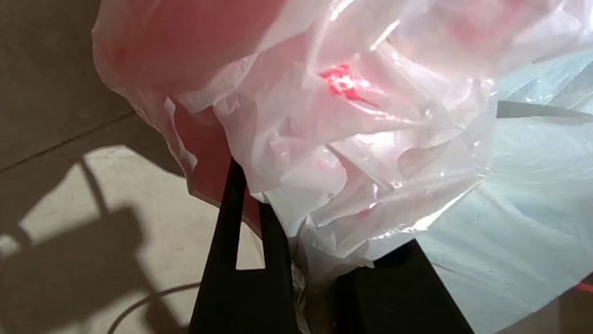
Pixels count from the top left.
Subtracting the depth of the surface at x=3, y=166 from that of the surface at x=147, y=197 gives 7 centimetres.
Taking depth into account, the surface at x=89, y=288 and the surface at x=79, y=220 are 7 centimetres apart.
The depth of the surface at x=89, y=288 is 39 centimetres.
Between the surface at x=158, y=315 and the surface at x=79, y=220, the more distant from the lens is the surface at x=158, y=315.
